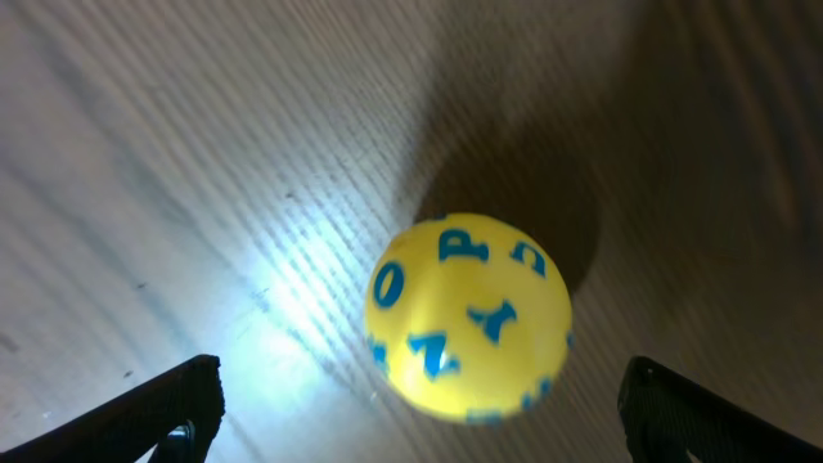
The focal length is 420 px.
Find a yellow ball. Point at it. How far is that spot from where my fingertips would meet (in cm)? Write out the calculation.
Where the fingertips would meet: at (411, 379), depth ≈ 9.5 cm
Yellow ball: at (470, 304), depth ≈ 11.0 cm
Ahead = object depth − fingertip depth = 11.0 − 9.5 = 1.5 cm
Right of the fingertips ≈ 1.5 cm
Down from the fingertips ≈ -1.5 cm
Distance = √(ahead² + right² + down²) = √(1.5² + 1.5² + (-1.5)²) = 2.6 cm
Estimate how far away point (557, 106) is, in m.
0.15
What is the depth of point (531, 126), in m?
0.15
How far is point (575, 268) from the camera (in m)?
0.17
